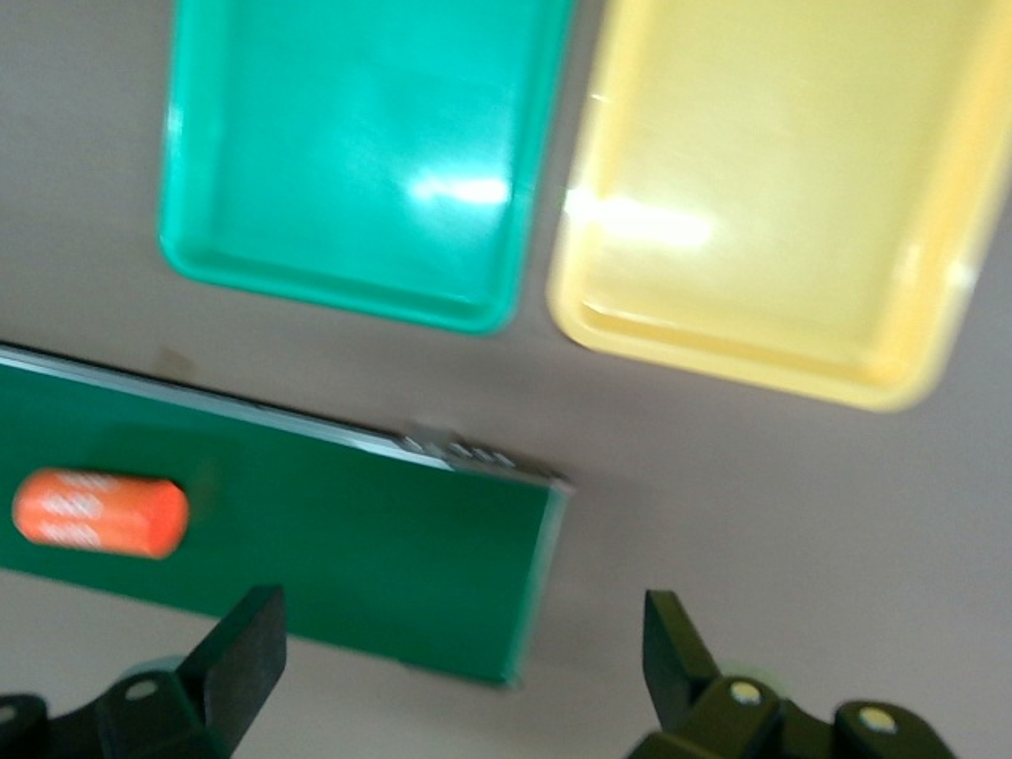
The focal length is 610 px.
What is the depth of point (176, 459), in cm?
40.6
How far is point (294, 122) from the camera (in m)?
0.428
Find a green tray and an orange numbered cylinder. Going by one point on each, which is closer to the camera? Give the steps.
Green tray: at (364, 151), depth ~ 42.9 cm
Orange numbered cylinder: at (100, 514), depth ~ 36.5 cm
Depths: 36.5 < 42.9
Answer: orange numbered cylinder
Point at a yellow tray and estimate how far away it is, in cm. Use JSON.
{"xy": [791, 174], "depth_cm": 41.6}
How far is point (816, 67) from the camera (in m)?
0.402
